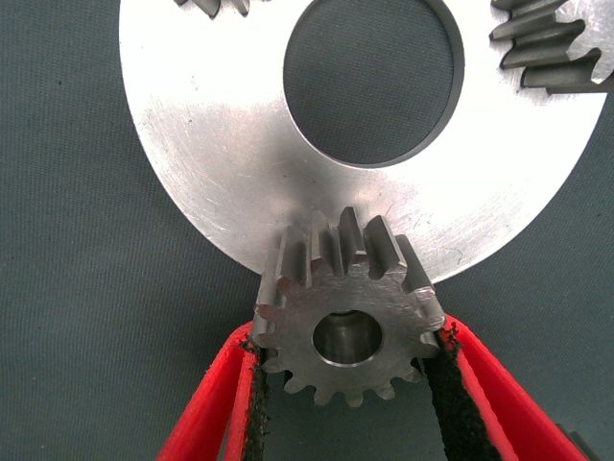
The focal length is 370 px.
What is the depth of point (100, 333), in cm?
13.1
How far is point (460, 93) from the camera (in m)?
0.103
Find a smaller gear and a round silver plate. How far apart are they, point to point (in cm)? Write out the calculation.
Smaller gear: pixel (346, 327), depth ≈ 8.7 cm
Round silver plate: pixel (210, 145), depth ≈ 10.4 cm
Offset in the image plane ≈ 6.0 cm
Depth offset = 10.4 − 8.7 = 1.7 cm
Total distance = √(offset in the image plane² + depth offset²) = √(6.0² + 1.7²) = 6.2 cm
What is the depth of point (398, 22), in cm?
10.2
